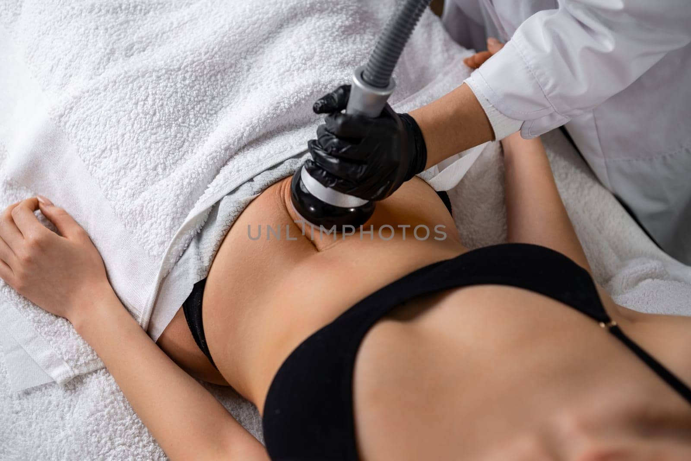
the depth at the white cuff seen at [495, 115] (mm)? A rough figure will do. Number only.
988

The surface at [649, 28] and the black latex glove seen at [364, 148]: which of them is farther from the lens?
surface at [649, 28]

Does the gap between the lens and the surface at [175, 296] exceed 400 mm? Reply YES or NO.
YES

